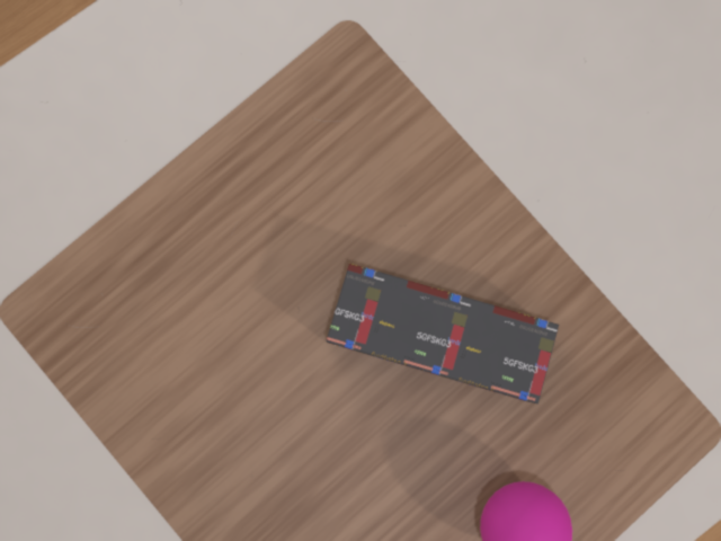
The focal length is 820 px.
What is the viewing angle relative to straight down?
7 degrees
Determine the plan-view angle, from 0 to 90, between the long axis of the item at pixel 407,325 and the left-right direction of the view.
16 degrees
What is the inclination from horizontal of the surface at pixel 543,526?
16 degrees
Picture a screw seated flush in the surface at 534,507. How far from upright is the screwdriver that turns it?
36 degrees
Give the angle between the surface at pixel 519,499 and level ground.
51 degrees
